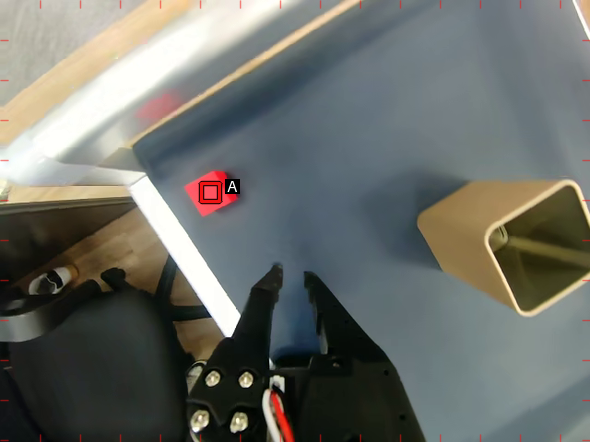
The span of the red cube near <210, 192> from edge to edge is 35 mm.
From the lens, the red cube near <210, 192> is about 191 mm away.
